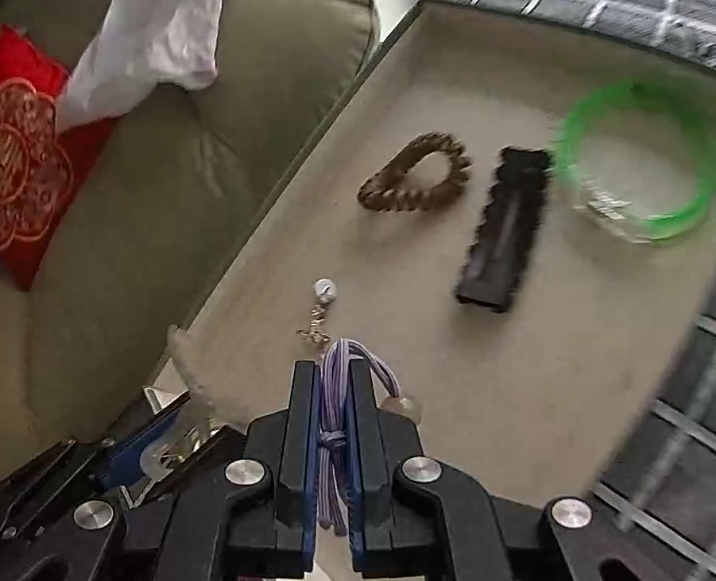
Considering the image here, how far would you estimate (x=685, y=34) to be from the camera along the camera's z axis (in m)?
0.196

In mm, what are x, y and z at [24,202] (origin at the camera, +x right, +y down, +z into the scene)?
(-591, -147, 712)

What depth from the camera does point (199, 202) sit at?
0.516 metres

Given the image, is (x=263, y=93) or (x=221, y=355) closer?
(x=221, y=355)

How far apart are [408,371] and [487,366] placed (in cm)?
3.7

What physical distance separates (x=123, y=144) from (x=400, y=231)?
0.574 meters

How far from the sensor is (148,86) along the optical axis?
0.575m

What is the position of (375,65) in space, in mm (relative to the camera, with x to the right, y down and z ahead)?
(11, -130, 262)

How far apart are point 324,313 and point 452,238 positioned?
7.6cm

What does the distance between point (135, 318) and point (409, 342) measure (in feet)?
1.490

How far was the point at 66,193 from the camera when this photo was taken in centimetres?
71.9

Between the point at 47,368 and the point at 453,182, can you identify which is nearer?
the point at 453,182

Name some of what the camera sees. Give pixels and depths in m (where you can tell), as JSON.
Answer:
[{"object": "black clip", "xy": [502, 239], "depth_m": 0.209}, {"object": "small charm", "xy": [319, 310], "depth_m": 0.254}, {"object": "brown braided bracelet", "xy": [414, 183]}, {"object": "green bangle", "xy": [638, 159]}]

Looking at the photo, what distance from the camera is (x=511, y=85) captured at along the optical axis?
23.8 centimetres

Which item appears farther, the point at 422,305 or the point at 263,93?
the point at 263,93

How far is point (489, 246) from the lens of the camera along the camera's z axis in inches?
8.32

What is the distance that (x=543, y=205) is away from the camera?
0.211 meters

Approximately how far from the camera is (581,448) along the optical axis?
0.172 metres
